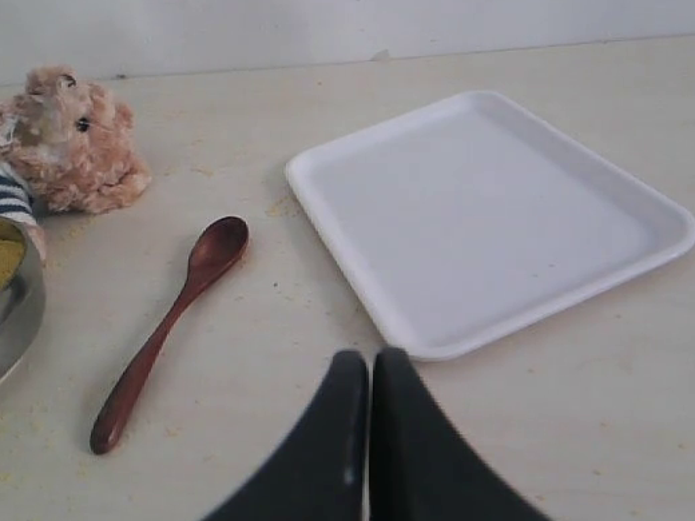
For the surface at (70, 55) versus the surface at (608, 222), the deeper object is the surface at (70, 55).
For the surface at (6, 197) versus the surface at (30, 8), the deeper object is the surface at (30, 8).
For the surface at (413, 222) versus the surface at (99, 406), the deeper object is the surface at (413, 222).
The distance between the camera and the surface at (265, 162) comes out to 56 centimetres.
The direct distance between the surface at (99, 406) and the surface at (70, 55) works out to 55 centimetres.
